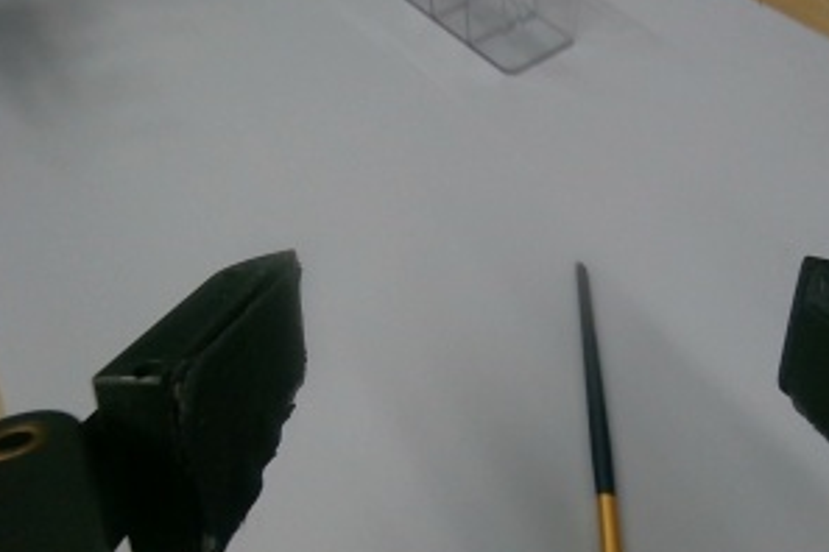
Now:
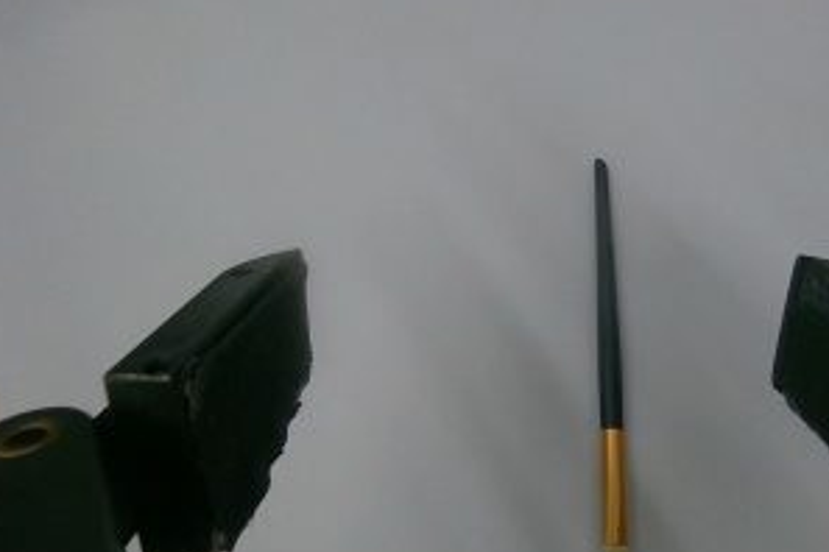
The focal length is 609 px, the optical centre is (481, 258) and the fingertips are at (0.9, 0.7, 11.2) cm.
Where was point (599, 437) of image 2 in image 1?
[594, 503]
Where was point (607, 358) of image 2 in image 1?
[597, 428]
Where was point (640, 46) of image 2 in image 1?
[609, 172]
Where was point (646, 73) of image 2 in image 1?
[615, 194]
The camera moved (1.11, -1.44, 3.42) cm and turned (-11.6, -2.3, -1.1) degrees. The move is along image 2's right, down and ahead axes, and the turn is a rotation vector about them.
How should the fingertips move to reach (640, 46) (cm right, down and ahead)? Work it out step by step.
In image 1: (609, 172)
Lens distortion: small
Without the rotation = (609, 172) rotated by (11.6, 2.3, 1.1) degrees = (645, 42)
Parallax in x = 645 - 640 = 5 px, too small to triangulate
Depth ≈ 28.0 cm
Right of the camera = (x - centre x) × depth / focal length = (640 - 481) × 28.0 / 609 = 7.3 cm
Down from the camera = (y - centre y) × depth / focal length = (46 - 258) × 28.0 / 609 = -9.7 cm
From the fingertips = (right, down, depth) - fingertips = (7.3, -9.7, 28.0) - (0.9, 0.7, 11.2) = (6.4, -10.4, 16.8) cm
Between the fingers? no
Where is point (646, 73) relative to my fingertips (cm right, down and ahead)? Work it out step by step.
In image 1: (615, 194)
Lens distortion: small
Without the rotation = (615, 194) rotated by (11.6, 2.3, 1.1) degrees = (650, 67)
Parallax in y = 67 - 73 = -6 px, too small to triangulate
Depth ≈ 27.3 cm
Right of the camera = (x - centre x) × depth / focal length = (646 - 481) × 27.3 / 609 = 7.4 cm
Down from the camera = (y - centre y) × depth / focal length = (73 - 258) × 27.3 / 609 = -8.3 cm
From the fingertips = (right, down, depth) - fingertips = (7.4, -8.3, 27.3) - (0.9, 0.7, 11.2) = (6.5, -9.0, 16.1) cm
Between the fingers? no
